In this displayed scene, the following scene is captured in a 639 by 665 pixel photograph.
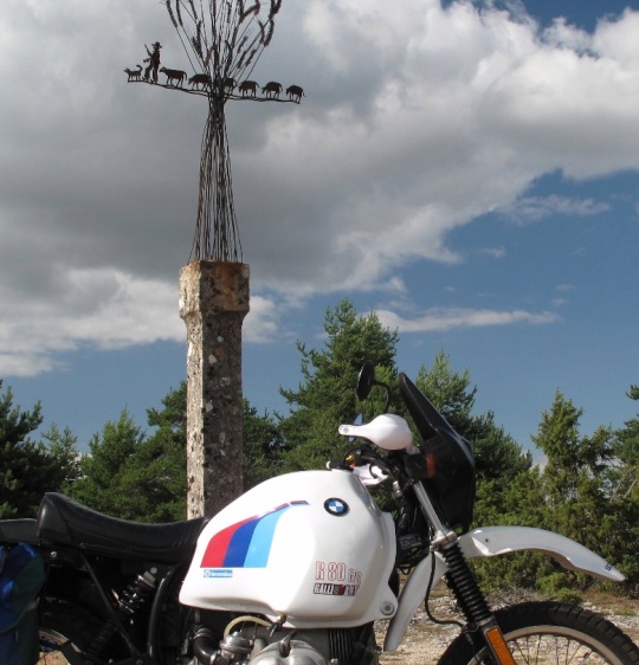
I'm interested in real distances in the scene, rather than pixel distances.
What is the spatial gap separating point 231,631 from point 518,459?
26.0 m

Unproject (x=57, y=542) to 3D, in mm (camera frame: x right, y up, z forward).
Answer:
(-1018, -816, 3836)

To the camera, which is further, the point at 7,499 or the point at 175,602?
the point at 7,499

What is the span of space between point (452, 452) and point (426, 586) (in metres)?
0.50

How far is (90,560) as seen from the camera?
3.90 m

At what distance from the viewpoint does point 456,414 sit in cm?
3208

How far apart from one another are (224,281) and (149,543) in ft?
6.91

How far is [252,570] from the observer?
354 cm

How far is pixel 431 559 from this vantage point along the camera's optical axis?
3.63 m

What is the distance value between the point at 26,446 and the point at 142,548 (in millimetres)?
21255

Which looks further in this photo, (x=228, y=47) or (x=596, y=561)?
(x=228, y=47)

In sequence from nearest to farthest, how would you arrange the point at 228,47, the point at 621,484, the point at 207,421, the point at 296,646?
the point at 296,646 → the point at 207,421 → the point at 228,47 → the point at 621,484

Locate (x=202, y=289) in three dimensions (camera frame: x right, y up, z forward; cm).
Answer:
(-65, 24, 553)

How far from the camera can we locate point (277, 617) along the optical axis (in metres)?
3.51

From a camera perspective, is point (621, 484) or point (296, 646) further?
point (621, 484)

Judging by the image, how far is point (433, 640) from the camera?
1133 centimetres

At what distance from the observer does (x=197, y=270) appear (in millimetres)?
5577

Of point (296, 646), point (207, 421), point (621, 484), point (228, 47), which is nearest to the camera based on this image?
point (296, 646)

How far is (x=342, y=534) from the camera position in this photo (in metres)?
3.49

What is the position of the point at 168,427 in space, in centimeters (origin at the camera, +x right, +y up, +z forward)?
(-495, -313, 3256)

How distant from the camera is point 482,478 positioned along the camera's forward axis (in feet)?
78.3

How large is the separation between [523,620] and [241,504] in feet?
3.73

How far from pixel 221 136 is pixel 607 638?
164 inches
